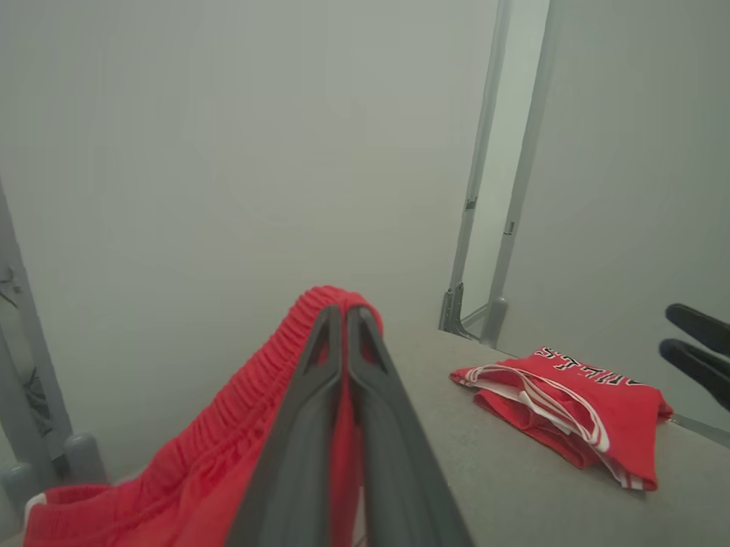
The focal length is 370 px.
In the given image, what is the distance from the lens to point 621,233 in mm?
897

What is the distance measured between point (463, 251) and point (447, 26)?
0.616 metres

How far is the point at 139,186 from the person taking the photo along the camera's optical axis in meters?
0.481

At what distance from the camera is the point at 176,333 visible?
1.916 feet

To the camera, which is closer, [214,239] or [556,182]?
[214,239]

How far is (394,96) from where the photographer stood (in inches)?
30.44

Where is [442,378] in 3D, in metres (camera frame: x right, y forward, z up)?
(0.102, 0.512, -0.140)

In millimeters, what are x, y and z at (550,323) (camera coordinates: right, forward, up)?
(512, 1071, -139)

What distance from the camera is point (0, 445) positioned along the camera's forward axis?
44.3 cm

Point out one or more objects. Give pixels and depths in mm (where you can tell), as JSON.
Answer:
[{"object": "jersey", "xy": [571, 403], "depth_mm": 411}, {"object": "waistband", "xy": [328, 300]}, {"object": "cloth", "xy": [206, 464]}]

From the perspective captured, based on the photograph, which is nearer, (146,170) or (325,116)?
(146,170)

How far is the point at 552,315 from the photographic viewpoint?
106.0cm

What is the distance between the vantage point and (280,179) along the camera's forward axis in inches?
25.05

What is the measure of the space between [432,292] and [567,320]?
1.194 feet

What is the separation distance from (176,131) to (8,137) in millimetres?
182

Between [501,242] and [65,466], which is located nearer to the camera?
[65,466]

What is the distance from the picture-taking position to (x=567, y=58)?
0.889 meters

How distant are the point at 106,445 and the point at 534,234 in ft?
3.457
